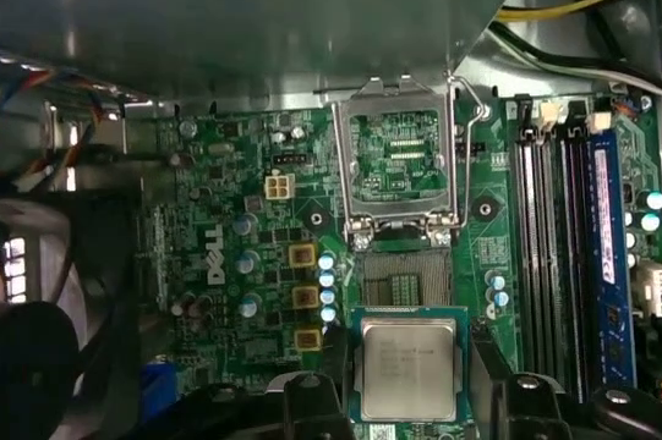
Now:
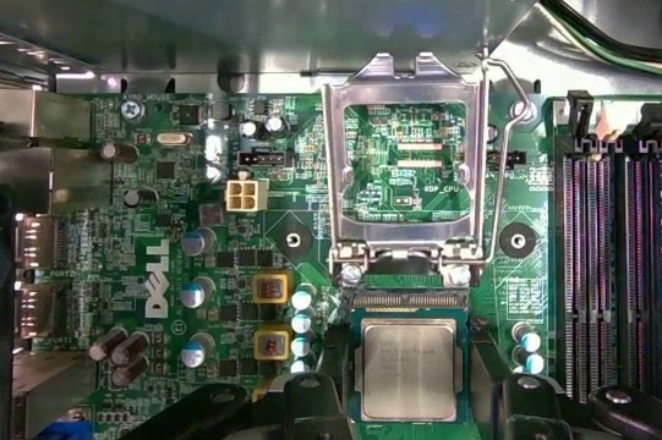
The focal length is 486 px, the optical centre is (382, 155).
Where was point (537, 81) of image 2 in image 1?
[495, 86]
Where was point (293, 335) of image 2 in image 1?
[321, 289]
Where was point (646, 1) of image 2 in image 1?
[574, 19]
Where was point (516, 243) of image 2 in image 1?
[484, 211]
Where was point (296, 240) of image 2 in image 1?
[318, 218]
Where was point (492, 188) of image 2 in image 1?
[463, 170]
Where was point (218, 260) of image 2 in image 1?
[260, 238]
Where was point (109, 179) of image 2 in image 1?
[174, 181]
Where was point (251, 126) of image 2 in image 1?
[279, 135]
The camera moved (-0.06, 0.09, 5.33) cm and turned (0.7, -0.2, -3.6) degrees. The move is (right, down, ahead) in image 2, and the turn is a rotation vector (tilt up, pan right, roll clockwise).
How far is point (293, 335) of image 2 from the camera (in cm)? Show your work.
Same point in image 1: (321, 289)
Lens distortion: small
Without the rotation = (321, 289) rotated by (-0.7, 0.2, 3.6) degrees = (314, 291)
Parallax in y = 291 − 335 = -44 px
Pixels from centre = 291 − 155 = 136 px
Depth = (focal length × move down − pixels from centre × move ahead) / parallax = (486 × 0.09 − 136 × 5.33) / (-44) = (43.74 − 724.88) / (-44) = -681.14 / (-44) = 15.5 cm
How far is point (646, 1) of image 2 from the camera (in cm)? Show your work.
Same point in image 1: (574, 19)
Lens distortion: small
Without the rotation = (574, 19) rotated by (-0.7, 0.2, 3.6) degrees = (583, 38)
Parallax in x = 583 − 646 = -63 px
Pixels from centre = 583 − 382 = 201 px
Depth = (focal length × move right − pixels from centre × move ahead) / parallax = (486 × (-0.06) − 201 × 5.33) / (-63) = (-29.16 − 1071.33) / (-63) = -1100.49 / (-63) = 17.5 cm
